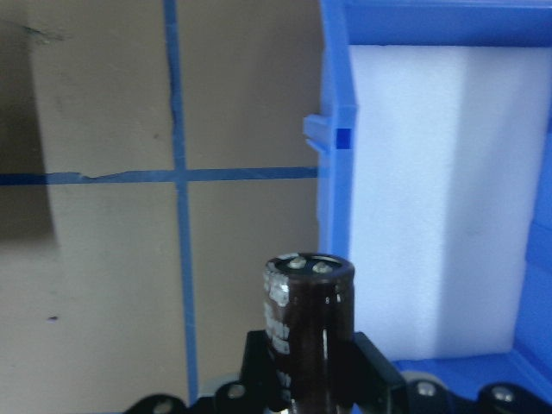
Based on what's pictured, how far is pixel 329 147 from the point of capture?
8.88 inches

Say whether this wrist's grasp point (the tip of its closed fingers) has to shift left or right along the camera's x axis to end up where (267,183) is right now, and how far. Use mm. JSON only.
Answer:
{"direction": "left", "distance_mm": 22}

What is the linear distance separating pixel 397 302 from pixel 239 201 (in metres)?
0.17

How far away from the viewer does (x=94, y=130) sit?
0.32 m

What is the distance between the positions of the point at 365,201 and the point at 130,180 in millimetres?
199

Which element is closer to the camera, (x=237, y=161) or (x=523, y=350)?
(x=237, y=161)

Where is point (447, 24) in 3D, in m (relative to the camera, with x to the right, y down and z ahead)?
(0.116, -0.126, 0.278)

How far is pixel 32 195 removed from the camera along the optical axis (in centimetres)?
33.5

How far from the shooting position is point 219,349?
0.38m

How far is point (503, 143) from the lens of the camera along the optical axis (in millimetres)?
332

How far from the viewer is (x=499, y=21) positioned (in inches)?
10.78

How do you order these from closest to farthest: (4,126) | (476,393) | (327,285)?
(327,285) < (4,126) < (476,393)

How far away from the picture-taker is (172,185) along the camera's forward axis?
1.107 feet

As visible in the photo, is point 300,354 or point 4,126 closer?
point 300,354

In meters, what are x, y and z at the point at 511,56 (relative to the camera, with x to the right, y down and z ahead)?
(0.184, -0.118, 0.316)

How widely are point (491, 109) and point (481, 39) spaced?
0.06m

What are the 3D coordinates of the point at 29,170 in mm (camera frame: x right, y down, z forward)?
(-209, -28, 330)

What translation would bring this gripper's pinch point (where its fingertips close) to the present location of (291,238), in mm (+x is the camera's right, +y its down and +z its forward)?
(-2, -30, 193)

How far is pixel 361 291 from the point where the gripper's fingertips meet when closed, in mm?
210

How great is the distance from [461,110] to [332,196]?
0.17 meters

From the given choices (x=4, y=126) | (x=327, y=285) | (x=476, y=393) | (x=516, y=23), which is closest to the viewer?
(x=327, y=285)

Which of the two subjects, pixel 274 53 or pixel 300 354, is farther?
pixel 274 53

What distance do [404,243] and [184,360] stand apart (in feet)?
0.76

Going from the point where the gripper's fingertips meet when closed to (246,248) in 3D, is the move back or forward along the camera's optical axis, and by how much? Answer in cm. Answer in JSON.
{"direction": "forward", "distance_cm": 19.4}

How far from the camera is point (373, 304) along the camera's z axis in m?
0.36

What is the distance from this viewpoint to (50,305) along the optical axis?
1.180 feet

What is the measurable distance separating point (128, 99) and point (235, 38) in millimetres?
98
